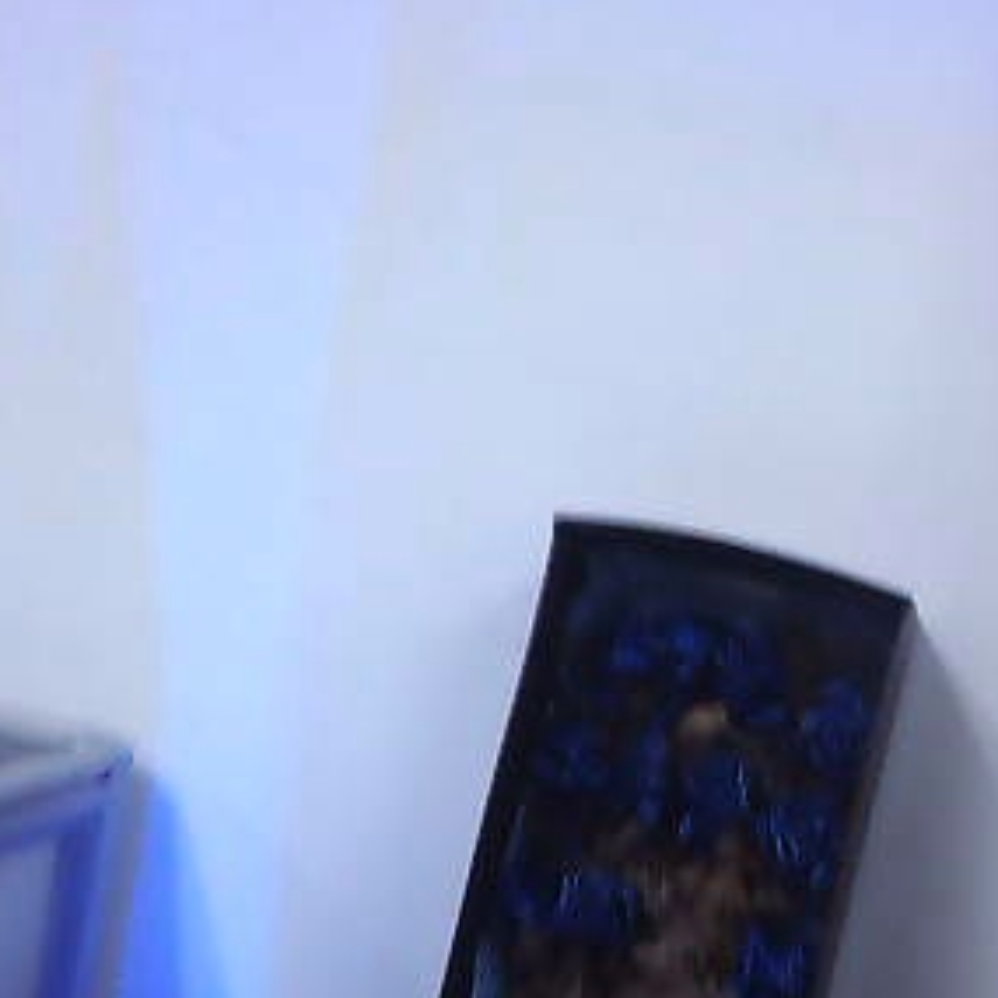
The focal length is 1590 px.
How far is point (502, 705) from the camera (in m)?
1.04
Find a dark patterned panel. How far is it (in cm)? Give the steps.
Position in the image: (684, 894)
Edge pixels: (477, 862), (830, 949)
Apparent size = sqrt((830 - 477)^2 + (949 - 862)^2) = 364 px
Actual size: about 21.0 cm
Distance from the camera = focal length * actual size / apparent size = 1590 * 21.0 / 364 = 91.7 cm
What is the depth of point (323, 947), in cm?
108.1
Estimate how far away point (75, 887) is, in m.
1.04
